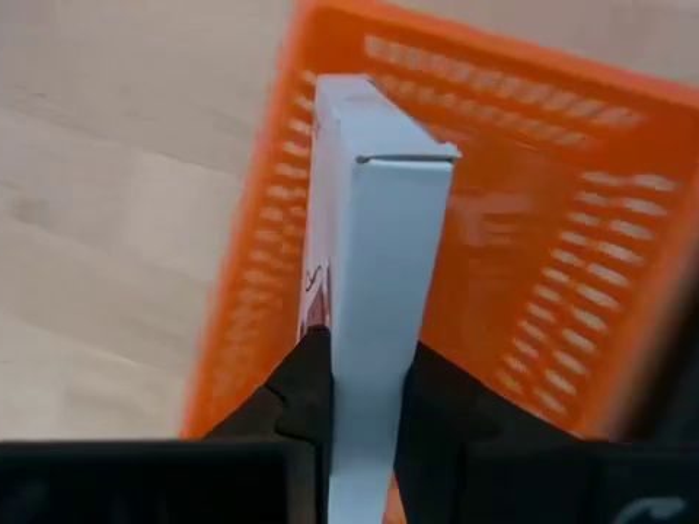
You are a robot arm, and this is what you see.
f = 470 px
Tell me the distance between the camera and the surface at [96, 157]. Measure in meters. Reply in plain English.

Maybe 0.196 m.

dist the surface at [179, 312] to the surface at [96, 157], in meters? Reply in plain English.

~0.077 m

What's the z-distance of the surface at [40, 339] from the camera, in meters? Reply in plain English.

Somewhere near 0.213 m.

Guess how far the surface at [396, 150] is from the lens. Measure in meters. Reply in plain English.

I'd say 0.070 m.

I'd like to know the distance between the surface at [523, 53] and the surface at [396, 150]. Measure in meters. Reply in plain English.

Estimated: 0.134 m.

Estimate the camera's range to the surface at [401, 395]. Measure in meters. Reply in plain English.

Around 0.083 m.

